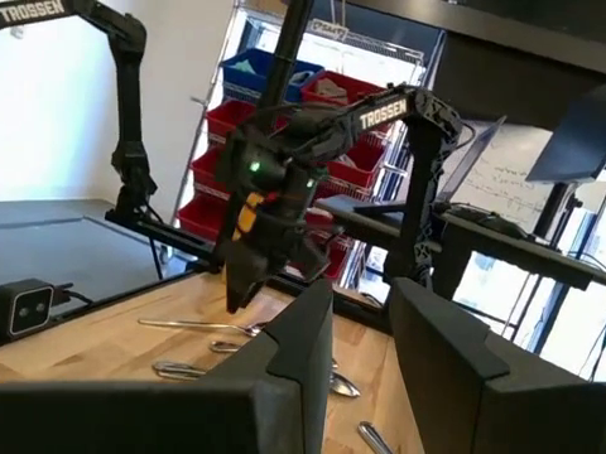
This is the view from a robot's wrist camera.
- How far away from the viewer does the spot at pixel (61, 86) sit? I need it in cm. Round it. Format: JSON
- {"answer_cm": 284}
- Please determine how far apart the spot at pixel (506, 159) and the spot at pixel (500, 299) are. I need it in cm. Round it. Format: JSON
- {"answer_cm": 115}
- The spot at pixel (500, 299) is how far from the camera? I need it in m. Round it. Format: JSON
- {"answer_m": 3.30}
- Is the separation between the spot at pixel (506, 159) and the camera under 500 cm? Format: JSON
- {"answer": true}
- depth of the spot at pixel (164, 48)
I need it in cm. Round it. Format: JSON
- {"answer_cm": 278}
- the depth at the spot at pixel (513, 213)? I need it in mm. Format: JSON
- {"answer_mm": 2989}
